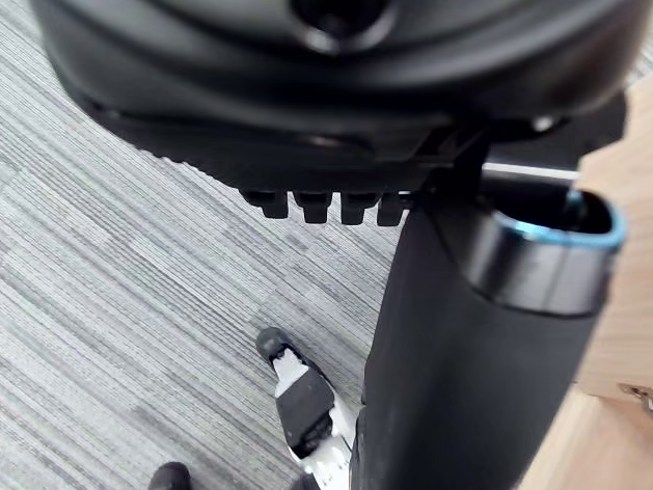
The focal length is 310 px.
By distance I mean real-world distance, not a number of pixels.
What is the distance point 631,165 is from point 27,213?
0.868m

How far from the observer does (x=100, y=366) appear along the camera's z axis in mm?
524

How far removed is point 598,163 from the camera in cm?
32.3

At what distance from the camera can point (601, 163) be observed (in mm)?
320

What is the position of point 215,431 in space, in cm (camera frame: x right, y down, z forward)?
(-19.1, 32.1, 52.4)

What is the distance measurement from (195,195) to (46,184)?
253 millimetres

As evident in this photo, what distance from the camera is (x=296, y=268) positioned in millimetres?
605

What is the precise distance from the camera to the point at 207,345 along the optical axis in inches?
21.78

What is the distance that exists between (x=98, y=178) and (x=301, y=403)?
21.51 inches

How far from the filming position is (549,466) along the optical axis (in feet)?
1.756

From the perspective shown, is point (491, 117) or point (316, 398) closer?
point (491, 117)

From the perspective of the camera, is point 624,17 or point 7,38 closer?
point 624,17

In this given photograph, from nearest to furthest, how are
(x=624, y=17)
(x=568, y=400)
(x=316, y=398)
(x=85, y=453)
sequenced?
(x=624, y=17)
(x=316, y=398)
(x=85, y=453)
(x=568, y=400)

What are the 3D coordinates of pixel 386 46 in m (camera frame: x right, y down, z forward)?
(0.008, -0.025, 0.040)

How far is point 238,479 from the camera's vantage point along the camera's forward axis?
511mm

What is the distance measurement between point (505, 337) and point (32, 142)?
807 millimetres

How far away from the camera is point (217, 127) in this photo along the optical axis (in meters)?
0.048

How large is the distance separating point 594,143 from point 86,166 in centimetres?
73.7

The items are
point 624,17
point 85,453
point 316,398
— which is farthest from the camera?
point 85,453

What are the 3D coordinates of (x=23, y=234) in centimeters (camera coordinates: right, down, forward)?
(-52.4, -1.8, 55.2)

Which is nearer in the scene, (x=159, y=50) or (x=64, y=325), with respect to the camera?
(x=159, y=50)

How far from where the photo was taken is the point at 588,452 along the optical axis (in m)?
0.527

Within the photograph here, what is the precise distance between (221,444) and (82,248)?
41.9 cm
